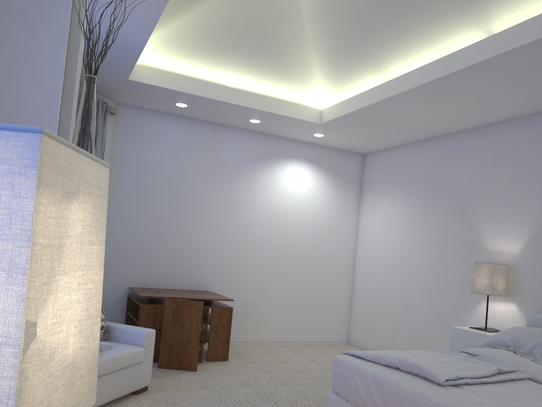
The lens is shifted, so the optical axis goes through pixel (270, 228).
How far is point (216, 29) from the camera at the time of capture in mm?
4124

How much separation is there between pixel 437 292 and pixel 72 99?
4.37m

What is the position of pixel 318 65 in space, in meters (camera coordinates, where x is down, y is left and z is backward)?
(-1.59, -0.46, -4.60)

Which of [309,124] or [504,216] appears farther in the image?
[309,124]

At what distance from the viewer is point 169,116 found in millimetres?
5123

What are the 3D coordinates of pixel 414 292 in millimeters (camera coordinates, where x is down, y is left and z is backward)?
(694, -1572, -5126)

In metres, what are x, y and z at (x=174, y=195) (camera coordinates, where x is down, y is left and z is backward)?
(-0.37, 1.05, -5.15)

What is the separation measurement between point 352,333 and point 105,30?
177 inches

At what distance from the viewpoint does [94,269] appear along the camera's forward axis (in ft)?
1.90

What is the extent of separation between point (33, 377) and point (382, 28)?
153 inches

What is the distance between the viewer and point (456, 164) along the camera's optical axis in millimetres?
4778

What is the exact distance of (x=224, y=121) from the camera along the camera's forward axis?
5238 mm

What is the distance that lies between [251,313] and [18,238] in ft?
17.1

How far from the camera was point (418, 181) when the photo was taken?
5247mm

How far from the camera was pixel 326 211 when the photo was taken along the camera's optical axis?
5.98m

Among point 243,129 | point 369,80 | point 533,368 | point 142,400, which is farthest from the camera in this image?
point 243,129

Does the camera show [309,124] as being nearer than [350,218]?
Yes

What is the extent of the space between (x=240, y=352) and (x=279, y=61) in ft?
9.88

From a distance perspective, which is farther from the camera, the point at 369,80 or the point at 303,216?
the point at 303,216

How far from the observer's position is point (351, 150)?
6.09 metres

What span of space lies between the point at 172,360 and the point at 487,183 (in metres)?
3.31

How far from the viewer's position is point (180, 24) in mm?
4026

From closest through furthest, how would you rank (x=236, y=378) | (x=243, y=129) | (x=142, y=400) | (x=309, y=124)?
(x=142, y=400) → (x=236, y=378) → (x=309, y=124) → (x=243, y=129)
